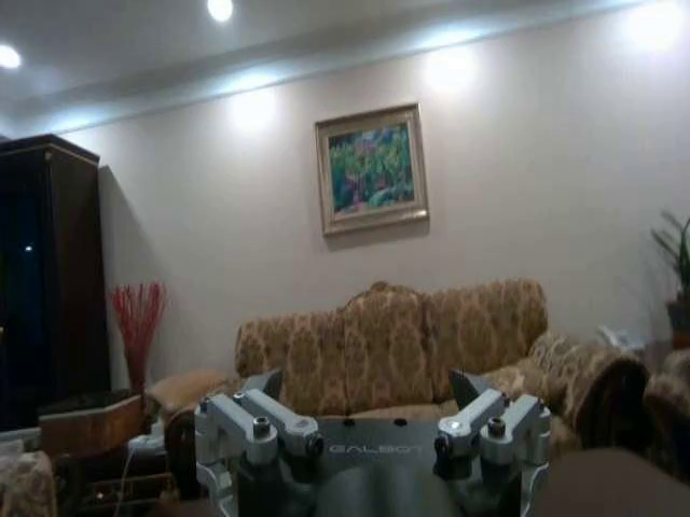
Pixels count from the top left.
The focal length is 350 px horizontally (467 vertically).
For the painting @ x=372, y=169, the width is 0.79 m.
